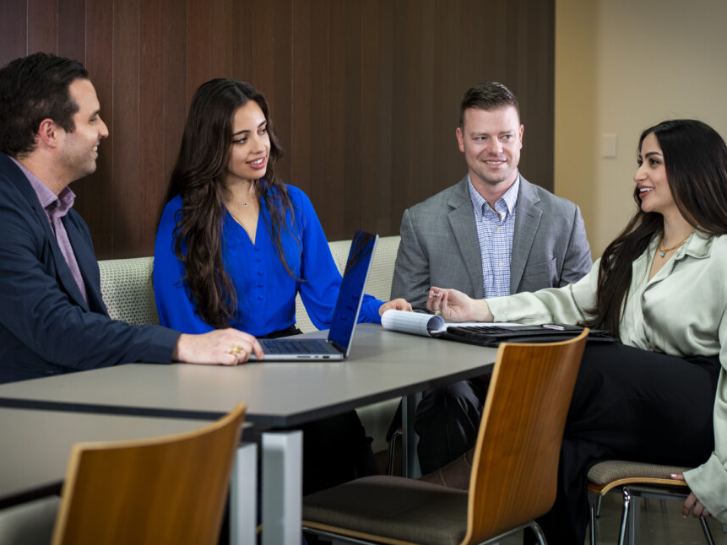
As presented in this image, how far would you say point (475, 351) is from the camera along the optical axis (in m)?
2.37

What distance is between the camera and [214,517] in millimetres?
1343

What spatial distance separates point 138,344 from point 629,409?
1.18m

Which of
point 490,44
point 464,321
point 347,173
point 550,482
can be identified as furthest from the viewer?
point 490,44

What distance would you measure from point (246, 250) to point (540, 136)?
11.6ft

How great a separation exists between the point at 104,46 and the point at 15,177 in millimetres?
890

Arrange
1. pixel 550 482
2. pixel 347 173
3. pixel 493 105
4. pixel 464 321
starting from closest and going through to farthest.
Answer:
1. pixel 550 482
2. pixel 464 321
3. pixel 493 105
4. pixel 347 173

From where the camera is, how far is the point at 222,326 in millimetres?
2911

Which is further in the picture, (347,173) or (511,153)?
(347,173)

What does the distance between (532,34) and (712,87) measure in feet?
3.62

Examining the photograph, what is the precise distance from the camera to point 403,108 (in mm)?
4773

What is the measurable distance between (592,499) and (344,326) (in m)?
0.77

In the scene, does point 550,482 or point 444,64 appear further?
point 444,64

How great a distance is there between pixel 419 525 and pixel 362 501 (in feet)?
0.66

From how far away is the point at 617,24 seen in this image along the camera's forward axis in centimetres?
615

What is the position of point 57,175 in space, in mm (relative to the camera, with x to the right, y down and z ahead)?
(-786, -249, 2547)

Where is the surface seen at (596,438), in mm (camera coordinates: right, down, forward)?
(564, 401, 2404)

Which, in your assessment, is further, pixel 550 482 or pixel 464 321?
pixel 464 321

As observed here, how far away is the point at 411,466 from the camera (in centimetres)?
308

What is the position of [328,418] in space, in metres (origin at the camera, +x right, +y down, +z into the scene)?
(-0.10, 0.41, 2.77)

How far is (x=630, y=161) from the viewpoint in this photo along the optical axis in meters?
6.10

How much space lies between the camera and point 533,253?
3.41m

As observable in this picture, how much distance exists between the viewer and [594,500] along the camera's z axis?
2481 mm
